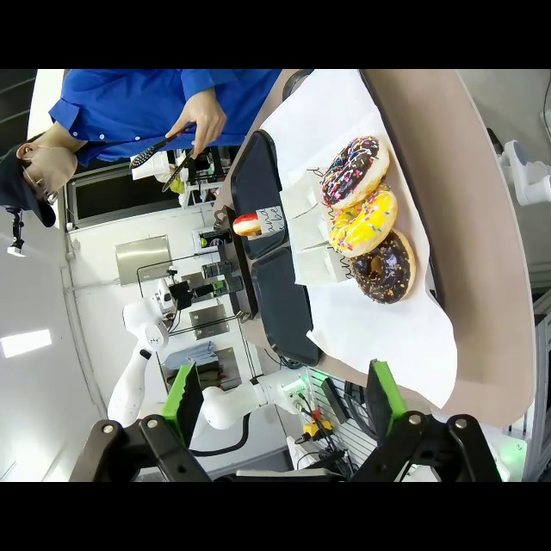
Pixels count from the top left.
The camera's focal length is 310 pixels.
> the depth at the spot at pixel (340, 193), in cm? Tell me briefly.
Estimated at 34.8 cm.
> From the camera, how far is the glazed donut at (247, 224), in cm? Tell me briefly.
64.6 cm, roughly.
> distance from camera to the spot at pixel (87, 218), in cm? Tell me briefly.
Maybe 297.0 cm.
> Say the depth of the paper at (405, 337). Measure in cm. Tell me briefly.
Estimated at 36.1 cm.
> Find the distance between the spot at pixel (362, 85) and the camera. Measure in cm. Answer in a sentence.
Its depth is about 32.2 cm.
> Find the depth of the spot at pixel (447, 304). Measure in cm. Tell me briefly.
Somewhere near 32.9 cm.
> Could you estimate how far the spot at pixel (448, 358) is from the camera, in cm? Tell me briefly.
Maybe 29.4 cm.
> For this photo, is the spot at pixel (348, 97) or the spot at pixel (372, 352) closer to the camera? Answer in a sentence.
That would be the spot at pixel (348, 97).
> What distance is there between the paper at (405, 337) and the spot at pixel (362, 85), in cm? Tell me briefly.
Approximately 31.7 cm.
